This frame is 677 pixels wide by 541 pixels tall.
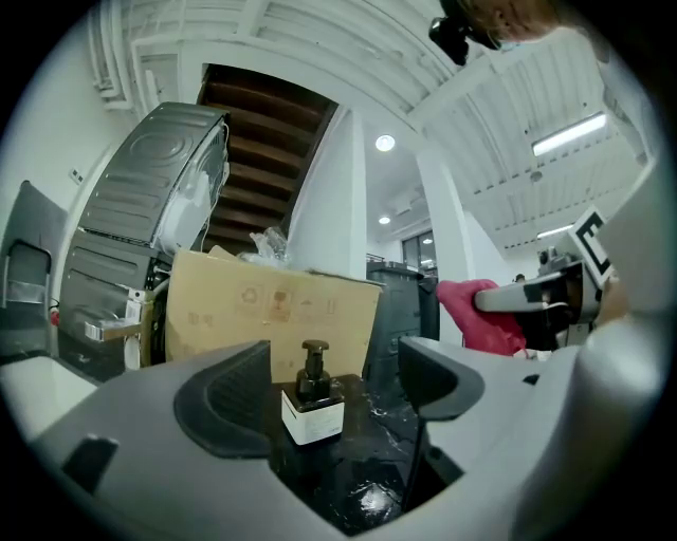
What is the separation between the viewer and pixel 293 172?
1.602m

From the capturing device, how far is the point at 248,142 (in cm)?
124.9

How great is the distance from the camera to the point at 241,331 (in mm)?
281

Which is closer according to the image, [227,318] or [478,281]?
[478,281]

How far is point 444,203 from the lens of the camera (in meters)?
1.167

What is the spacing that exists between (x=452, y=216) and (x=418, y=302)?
0.757m

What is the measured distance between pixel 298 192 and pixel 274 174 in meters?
0.346

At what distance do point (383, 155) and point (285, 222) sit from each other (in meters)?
1.576

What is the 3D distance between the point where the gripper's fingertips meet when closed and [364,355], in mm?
386

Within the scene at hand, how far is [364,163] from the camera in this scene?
3.080ft

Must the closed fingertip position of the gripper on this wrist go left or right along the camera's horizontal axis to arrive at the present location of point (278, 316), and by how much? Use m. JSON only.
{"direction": "left", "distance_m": 0.128}

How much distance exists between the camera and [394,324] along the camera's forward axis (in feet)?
2.941

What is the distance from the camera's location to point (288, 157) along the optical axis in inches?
57.26

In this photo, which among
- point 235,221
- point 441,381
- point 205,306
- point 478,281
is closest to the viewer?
point 441,381

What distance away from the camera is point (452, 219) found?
3.589 feet

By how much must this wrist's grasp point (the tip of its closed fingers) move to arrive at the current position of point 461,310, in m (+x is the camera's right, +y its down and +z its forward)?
(0.141, 0.000, 0.046)

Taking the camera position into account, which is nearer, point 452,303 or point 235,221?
point 452,303

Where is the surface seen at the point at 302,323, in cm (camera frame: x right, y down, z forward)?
(-7.5, 13.1, 33.6)

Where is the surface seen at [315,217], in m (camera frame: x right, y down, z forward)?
(-0.172, -0.408, 1.320)

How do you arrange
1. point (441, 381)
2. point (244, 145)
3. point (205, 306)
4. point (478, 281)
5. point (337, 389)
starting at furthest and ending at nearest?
1. point (244, 145)
2. point (337, 389)
3. point (205, 306)
4. point (478, 281)
5. point (441, 381)

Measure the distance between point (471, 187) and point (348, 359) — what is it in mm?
3209

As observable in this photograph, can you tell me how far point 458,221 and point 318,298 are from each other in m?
1.281

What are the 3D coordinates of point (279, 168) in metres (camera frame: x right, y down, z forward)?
(-0.610, -1.051, 1.529)

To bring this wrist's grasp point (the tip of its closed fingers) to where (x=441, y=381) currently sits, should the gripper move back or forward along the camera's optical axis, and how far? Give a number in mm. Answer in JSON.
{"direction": "back", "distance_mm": 68}

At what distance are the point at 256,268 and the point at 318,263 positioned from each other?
753mm

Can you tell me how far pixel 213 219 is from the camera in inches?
64.12

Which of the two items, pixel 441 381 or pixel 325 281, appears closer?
pixel 441 381
